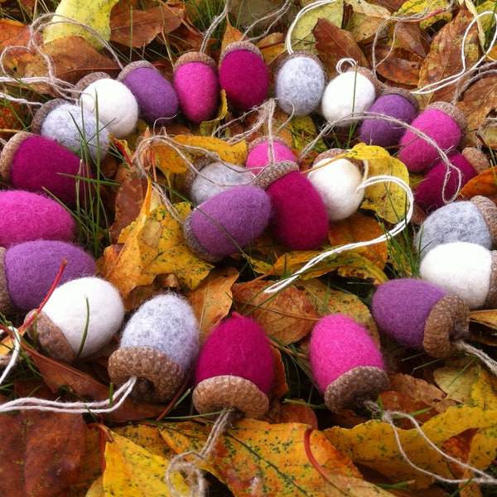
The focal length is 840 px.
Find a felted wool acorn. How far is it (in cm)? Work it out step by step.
Location: (156, 348)
Endpoints: (136, 398), (179, 296)
Span in pixels = sqrt((179 - 136)**2 + (398 - 296)**2) = 111 px
True span ~ 3.6 cm
Depth = focal length * true span / span in pixels = 840 * 3.6 / 111 = 27.2 cm
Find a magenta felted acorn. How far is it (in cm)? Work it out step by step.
Location: (234, 369)
Endpoints: (227, 407), (243, 316)
Span in pixels = sqrt((243 - 227)**2 + (407 - 316)**2) = 92 px
True span ~ 2.9 cm
Depth = focal length * true span / span in pixels = 840 * 2.9 / 92 = 26.5 cm
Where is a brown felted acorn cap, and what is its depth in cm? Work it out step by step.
Location: (229, 396)
Endpoints: (193, 392), (268, 401)
Span in pixels = sqrt((268 - 193)**2 + (401 - 392)**2) = 76 px
True span ~ 2.4 cm
Depth = focal length * true span / span in pixels = 840 * 2.4 / 76 = 26.5 cm
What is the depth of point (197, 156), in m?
0.340
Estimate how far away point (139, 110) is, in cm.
36.7
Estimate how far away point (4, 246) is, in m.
0.299
